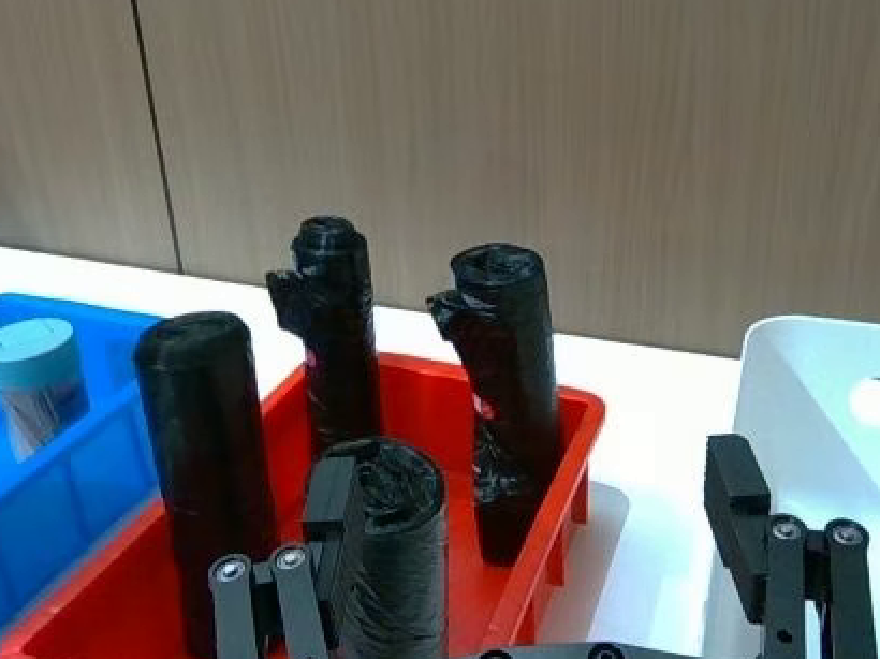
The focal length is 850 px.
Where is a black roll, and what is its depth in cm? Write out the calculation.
Position in the image: (196, 361)
Edge pixels: (161, 495), (266, 476)
Span in the image = sqrt((266 - 161)^2 + (495 - 476)^2) = 107 px
Real span: about 4.2 cm
Depth = focal length * real span / span in the image = 850 * 4.2 / 107 = 33.4 cm
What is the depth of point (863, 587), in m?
0.128
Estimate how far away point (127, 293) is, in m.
0.729
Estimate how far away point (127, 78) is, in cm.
69.9
